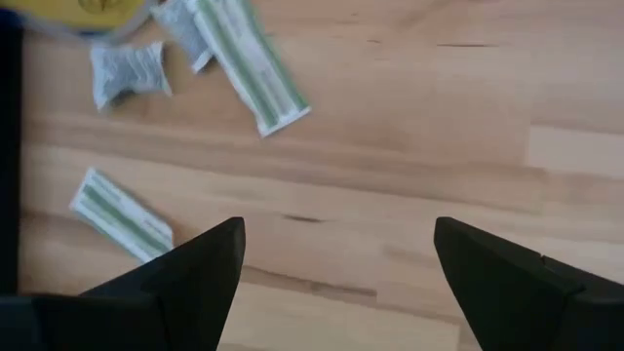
So how far away from us is the longer strip packet at [250, 68] in this picture? Measure in cm.
Answer:
19 cm
So how far away from us is the small silvery sachet at [127, 73] in this picture? Measure in cm.
Answer:
20 cm
So how far away from us is pixel [259, 176] in this picture? Measure in cm.
Answer:
19 cm
So how far away from us is pixel [528, 38] in this picture? Measure in cm.
Answer:
16 cm
So how far away from us is pixel [229, 135] in this picture? Measure in cm.
Answer:
19 cm
So how far away from us is pixel [468, 265] in this picture? Measure in cm.
Answer:
9 cm
how far is it the small silvery sachet at [127, 73] to the longer strip packet at [250, 68]
Measure in cm.
Answer:
8 cm
How far away does pixel [211, 275] sit from the point where this was shot? Measure in cm.
Answer:
8 cm
